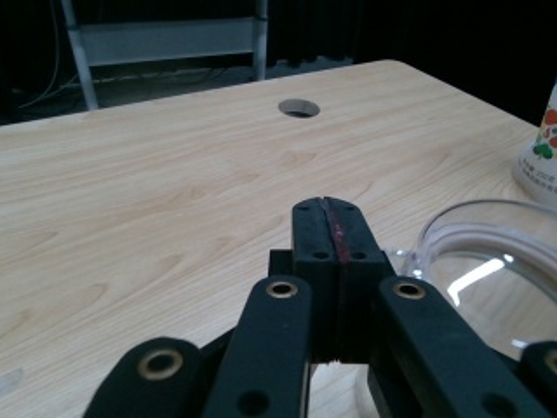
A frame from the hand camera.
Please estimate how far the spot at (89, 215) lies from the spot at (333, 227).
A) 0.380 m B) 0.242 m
B
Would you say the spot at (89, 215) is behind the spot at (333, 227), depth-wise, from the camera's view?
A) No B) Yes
B
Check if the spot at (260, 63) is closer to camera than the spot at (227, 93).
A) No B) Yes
A
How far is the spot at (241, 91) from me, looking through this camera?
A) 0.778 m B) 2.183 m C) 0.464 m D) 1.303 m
C
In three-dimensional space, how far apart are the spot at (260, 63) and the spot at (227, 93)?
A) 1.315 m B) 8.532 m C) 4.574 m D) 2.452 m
A
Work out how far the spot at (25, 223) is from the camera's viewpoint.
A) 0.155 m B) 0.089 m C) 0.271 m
C
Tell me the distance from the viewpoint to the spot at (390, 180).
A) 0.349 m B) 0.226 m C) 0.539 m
A
